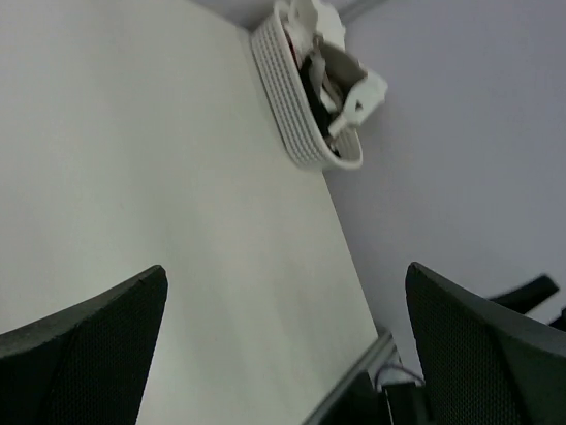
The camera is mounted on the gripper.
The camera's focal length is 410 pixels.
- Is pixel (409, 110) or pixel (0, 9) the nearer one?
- pixel (0, 9)
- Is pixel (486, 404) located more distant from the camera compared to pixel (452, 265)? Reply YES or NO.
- NO
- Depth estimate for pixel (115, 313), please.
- about 0.105 m
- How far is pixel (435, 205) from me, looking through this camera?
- about 0.878 m
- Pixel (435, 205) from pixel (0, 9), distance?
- about 0.795 m
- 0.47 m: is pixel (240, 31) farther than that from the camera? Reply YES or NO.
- YES
